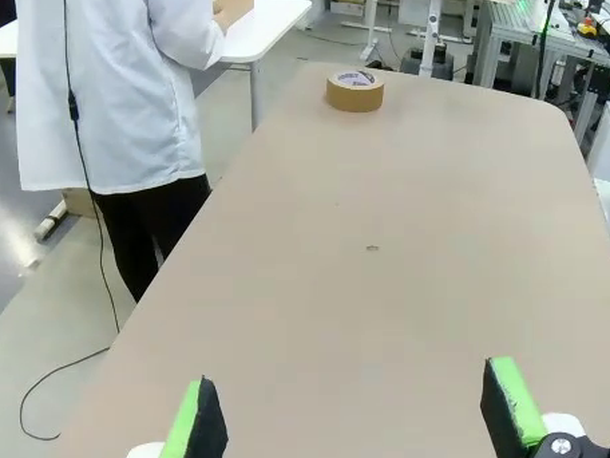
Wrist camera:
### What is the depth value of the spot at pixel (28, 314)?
1602 millimeters

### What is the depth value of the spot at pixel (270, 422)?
427 millimeters

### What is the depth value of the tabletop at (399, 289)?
556 millimeters

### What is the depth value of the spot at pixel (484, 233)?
632 millimeters

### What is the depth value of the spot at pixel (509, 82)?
2708 millimeters

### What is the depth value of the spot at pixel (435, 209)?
669 millimeters

